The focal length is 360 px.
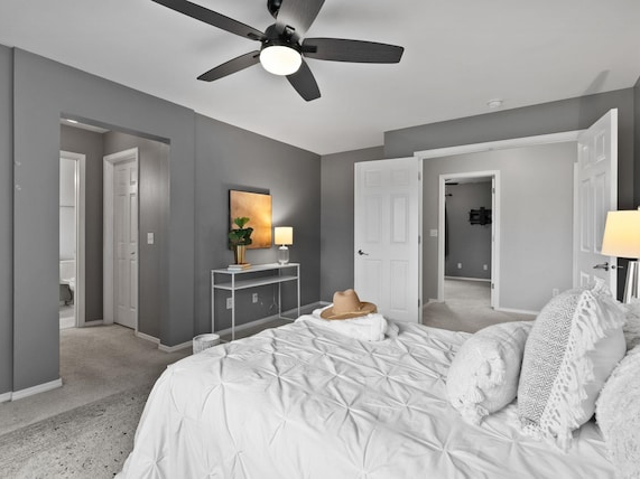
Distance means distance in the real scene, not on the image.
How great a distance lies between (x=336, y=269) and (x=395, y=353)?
399 centimetres

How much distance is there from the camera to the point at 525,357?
112cm

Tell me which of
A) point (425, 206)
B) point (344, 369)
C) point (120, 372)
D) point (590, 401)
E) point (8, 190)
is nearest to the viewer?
point (590, 401)

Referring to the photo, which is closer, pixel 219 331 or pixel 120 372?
pixel 120 372

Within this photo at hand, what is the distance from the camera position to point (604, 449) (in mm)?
940

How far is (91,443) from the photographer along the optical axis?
6.58ft

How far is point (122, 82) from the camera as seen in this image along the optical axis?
304 cm

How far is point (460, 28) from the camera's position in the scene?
228 cm

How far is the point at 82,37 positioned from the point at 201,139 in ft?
5.15

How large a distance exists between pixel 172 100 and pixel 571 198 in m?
5.23

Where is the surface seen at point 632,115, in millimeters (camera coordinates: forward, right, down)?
(3153, 2751, -1089)

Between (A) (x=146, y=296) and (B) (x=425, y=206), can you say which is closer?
(A) (x=146, y=296)

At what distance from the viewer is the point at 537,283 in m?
5.19

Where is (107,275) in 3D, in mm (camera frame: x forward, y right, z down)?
(4588, -2748, 471)

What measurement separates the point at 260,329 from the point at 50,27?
338 cm

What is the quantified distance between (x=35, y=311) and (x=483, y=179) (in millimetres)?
7931

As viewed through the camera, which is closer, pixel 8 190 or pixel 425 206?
pixel 8 190

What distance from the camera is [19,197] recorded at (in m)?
2.53

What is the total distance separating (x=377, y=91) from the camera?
10.7ft

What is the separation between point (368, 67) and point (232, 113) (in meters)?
1.69

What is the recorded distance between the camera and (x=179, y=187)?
11.9 ft

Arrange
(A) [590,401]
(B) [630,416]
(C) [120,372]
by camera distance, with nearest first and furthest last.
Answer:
(B) [630,416] < (A) [590,401] < (C) [120,372]

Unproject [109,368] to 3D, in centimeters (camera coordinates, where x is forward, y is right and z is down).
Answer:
(312, -185, 114)
